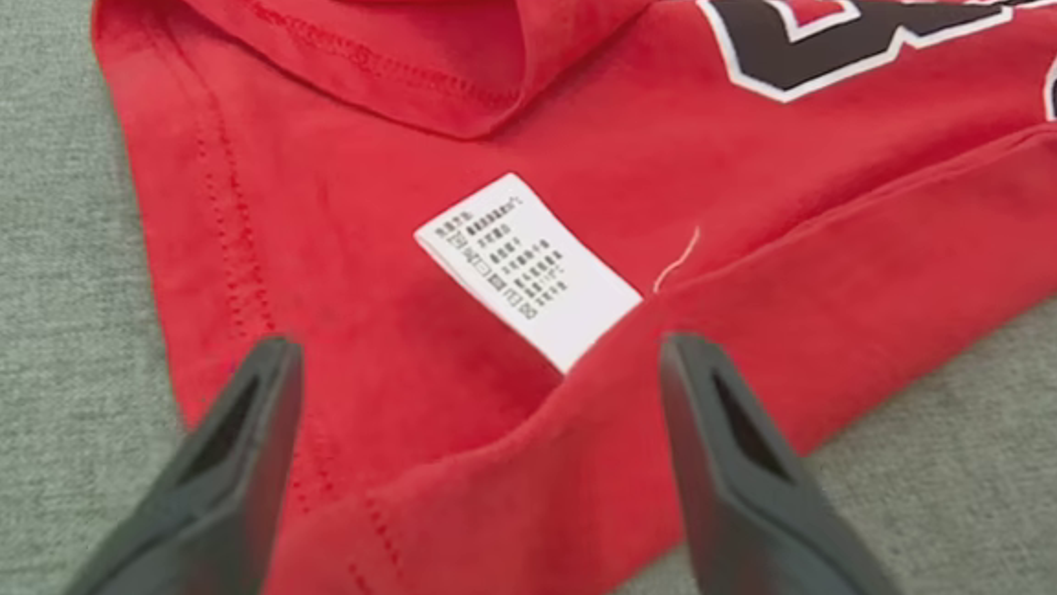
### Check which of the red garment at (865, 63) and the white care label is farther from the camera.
The red garment.

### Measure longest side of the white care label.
1.2 in.

